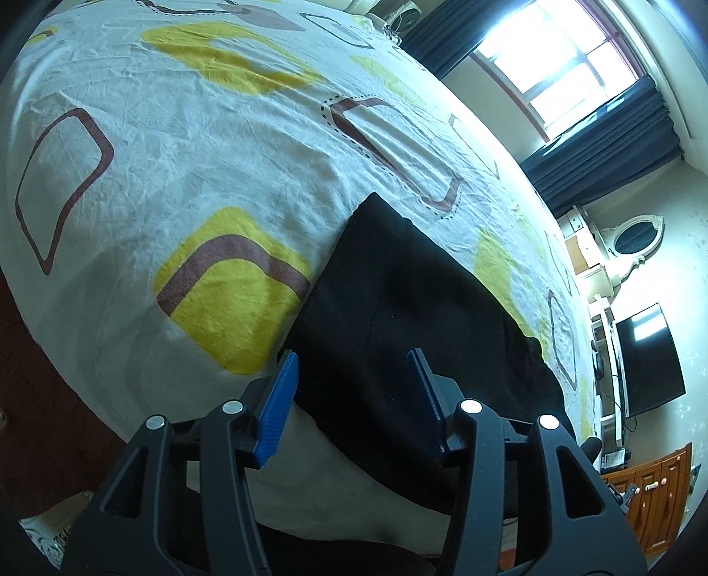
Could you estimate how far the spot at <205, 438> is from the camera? 6 cm, roughly.
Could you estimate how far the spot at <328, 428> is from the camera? 13 cm, roughly.
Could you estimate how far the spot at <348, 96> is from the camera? 32 cm, roughly.
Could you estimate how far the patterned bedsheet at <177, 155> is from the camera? 14 cm, roughly.
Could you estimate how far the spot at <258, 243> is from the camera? 15 cm, roughly.
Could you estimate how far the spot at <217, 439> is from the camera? 6 cm, roughly.
